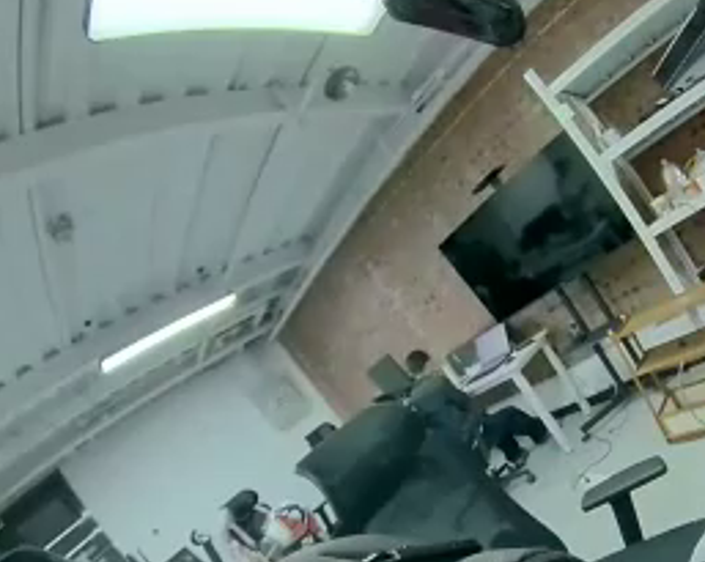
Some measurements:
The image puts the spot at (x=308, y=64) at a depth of 2.6 m.
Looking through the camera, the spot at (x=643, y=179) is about 2.3 m away.
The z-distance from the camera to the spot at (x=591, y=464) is 2.1 m.
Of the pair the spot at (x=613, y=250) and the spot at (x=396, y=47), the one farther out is the spot at (x=396, y=47).
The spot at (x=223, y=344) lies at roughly 5.1 m from the camera.
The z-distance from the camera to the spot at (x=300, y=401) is 5.2 m.
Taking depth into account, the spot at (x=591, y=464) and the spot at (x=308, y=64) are 3.0 m apart.
